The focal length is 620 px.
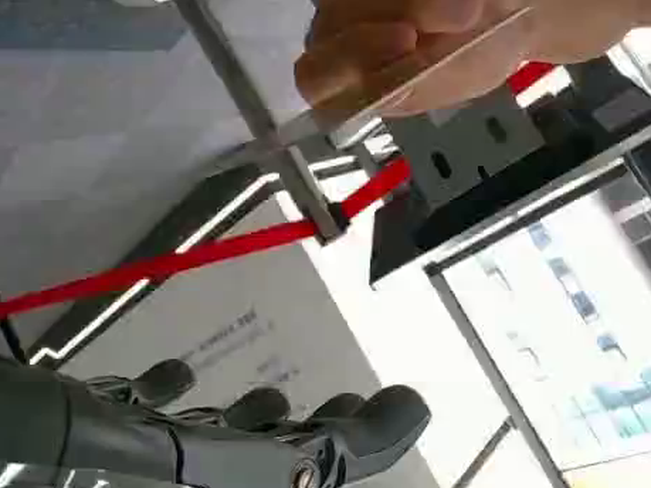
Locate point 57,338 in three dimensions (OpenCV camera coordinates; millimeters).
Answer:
(-2255, 794, 4929)

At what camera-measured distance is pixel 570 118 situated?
3.386ft

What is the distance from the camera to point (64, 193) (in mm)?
2719

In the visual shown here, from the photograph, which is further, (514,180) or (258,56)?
(258,56)

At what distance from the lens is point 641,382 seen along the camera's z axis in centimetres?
390.7

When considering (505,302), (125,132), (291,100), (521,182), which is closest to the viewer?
(521,182)

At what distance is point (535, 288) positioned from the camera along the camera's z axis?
409.6 centimetres

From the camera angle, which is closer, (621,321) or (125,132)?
(125,132)

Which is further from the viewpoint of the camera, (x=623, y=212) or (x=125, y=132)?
(x=623, y=212)

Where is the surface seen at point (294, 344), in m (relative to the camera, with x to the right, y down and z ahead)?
(-0.186, 0.567, 3.479)

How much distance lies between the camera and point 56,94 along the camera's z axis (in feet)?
6.349

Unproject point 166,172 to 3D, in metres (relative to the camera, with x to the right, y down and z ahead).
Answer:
(-0.848, -0.381, 3.193)

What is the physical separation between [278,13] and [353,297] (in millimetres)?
1618

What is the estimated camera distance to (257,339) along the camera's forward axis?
142.78 inches

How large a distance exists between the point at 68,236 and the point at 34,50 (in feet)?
5.896

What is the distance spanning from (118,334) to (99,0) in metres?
3.205

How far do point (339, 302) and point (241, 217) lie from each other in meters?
0.762

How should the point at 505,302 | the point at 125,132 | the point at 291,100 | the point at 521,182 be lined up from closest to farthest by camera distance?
the point at 521,182, the point at 125,132, the point at 291,100, the point at 505,302

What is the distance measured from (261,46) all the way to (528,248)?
2.362 metres

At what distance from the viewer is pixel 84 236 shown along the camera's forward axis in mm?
3419

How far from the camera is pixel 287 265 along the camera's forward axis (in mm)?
3370

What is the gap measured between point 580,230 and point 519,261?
16.41 inches

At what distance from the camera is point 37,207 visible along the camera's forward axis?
2710mm
